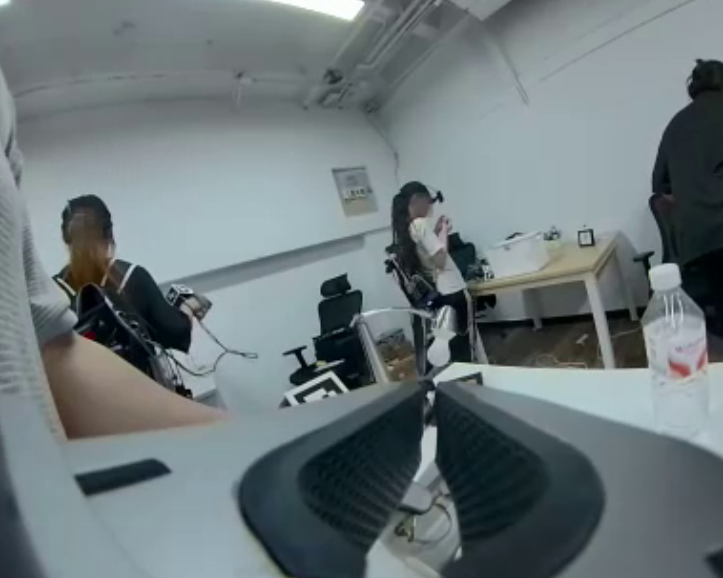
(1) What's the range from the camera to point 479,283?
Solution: 1.757 m
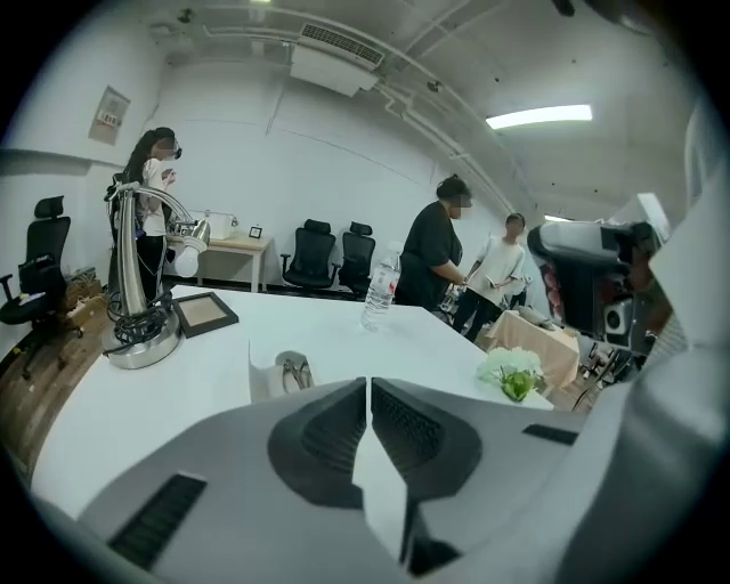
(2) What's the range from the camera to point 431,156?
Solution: 2.404 m
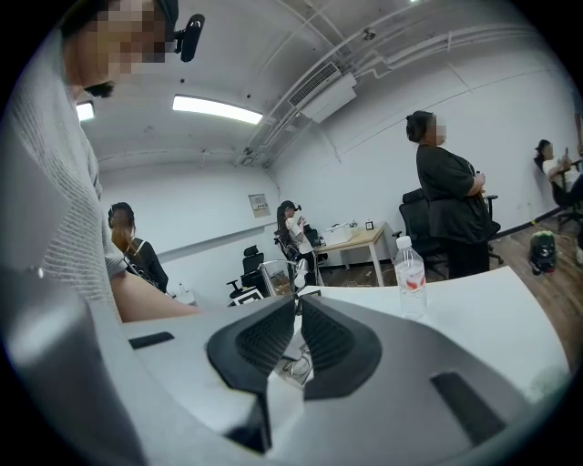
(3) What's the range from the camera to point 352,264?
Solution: 2.630 m
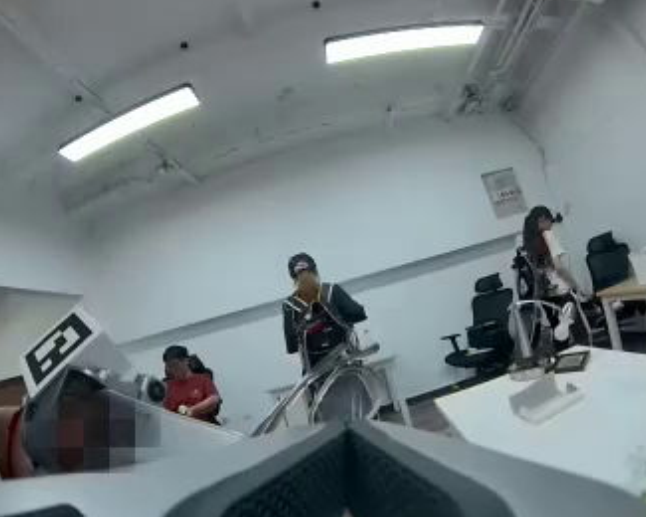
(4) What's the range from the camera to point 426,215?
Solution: 3.143 m
